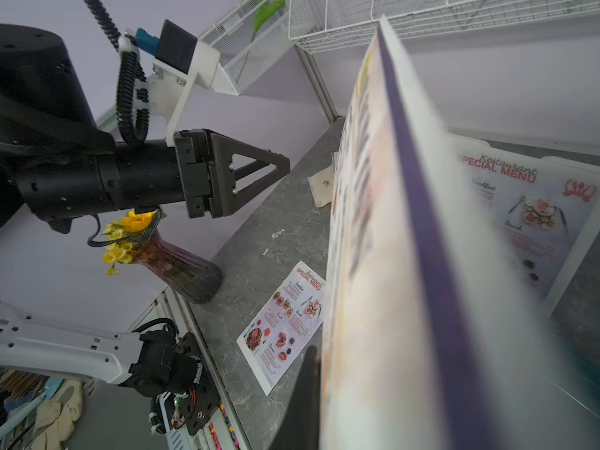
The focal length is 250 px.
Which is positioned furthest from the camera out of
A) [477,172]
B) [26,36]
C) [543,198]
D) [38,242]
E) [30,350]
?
[38,242]

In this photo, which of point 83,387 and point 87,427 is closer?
point 87,427

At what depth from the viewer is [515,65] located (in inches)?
15.55

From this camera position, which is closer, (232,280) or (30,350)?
(30,350)

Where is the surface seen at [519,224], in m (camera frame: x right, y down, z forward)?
(0.246, -0.001, 0.265)

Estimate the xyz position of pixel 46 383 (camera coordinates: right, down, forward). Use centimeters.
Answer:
(-69.5, 40.5, 75.9)

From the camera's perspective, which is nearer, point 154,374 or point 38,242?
point 154,374

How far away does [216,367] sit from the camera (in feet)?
1.786

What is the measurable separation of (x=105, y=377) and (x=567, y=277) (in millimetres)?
624

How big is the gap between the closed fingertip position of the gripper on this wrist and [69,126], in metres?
0.212

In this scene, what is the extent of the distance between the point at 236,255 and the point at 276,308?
0.223 metres

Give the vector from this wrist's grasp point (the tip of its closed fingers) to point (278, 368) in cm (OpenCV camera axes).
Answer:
(-4.5, 19.3, 37.1)

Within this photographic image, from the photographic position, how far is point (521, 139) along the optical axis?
0.463m

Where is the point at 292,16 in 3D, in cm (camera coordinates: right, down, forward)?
(-1.5, -42.9, 54.7)

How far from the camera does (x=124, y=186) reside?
0.208 metres

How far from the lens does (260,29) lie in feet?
2.013

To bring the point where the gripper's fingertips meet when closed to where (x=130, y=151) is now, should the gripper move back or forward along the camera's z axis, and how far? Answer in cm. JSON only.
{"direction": "forward", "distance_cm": 11.6}

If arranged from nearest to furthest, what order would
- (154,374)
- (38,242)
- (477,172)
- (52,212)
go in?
(52,212), (477,172), (154,374), (38,242)

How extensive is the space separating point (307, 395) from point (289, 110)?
82.5 cm

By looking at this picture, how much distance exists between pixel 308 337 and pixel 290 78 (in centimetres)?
68.5

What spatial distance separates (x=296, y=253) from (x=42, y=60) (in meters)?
0.493

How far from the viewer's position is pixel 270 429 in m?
0.417

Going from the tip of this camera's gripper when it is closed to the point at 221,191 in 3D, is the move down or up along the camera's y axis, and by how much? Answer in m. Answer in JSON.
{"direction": "up", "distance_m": 0.075}

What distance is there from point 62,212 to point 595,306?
56.9 centimetres

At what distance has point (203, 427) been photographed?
0.482 metres

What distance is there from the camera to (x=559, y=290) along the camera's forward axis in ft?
0.854

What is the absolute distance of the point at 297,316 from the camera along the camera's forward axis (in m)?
0.507
